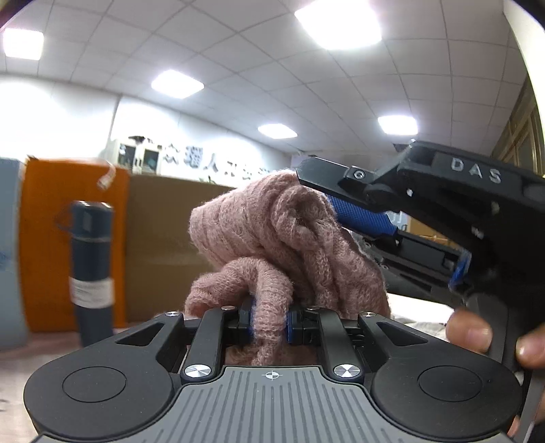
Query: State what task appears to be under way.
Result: The gripper seems to be handling a piece of soft fabric.
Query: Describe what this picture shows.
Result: A bunched pinkish-brown fabric sits at a black gripper in a room with bright ceiling panel lights, orange and brown panels, a dark cylinder, and fingertips visible at the right.
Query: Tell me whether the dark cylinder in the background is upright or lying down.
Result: The dark cylinder is standing upright.
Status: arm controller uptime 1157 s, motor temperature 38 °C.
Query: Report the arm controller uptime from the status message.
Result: The arm controller uptime is 1157 s.
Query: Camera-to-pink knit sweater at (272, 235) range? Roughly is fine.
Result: About 13 centimetres from the camera.
